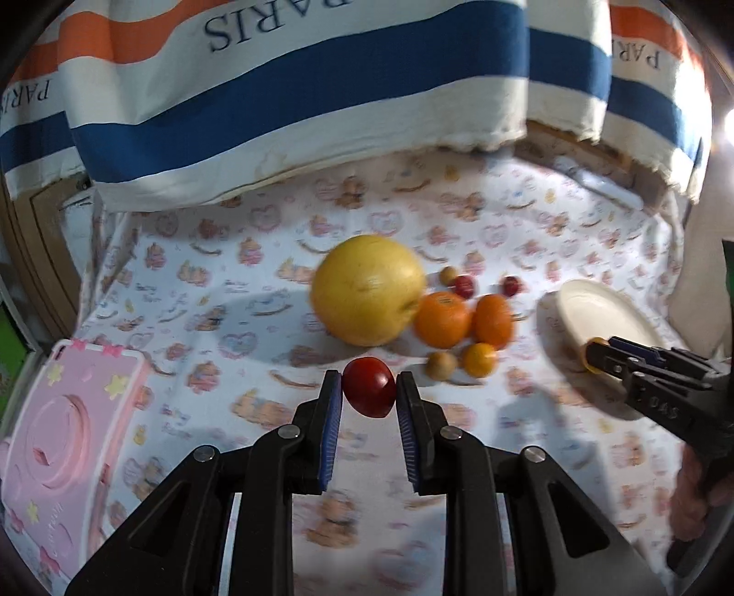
the surface at (442, 387) depth from viewpoint	206 millimeters.
the small red fruit at (369, 388) depth from viewpoint	113 millimeters.
the surface at (233, 447) depth from viewpoint	157 millimeters.
the surface at (458, 479) depth from viewpoint	54 millimeters.
the surface at (208, 410) depth from viewpoint	176 millimeters.
the surface at (465, 293) depth from viewpoint	281 millimeters.
distance camera to the surface at (394, 104)	169 millimeters.
the surface at (400, 474) distance from lens	154 millimeters.
